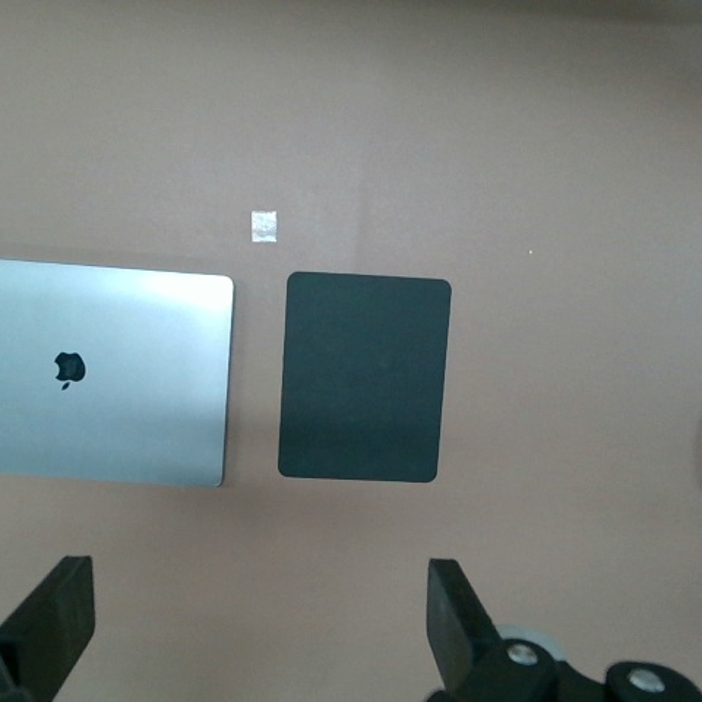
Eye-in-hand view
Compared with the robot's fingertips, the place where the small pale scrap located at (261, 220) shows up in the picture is higher.
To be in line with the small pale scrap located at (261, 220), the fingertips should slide 0.026 meters left.
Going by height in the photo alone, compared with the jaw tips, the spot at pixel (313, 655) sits lower.
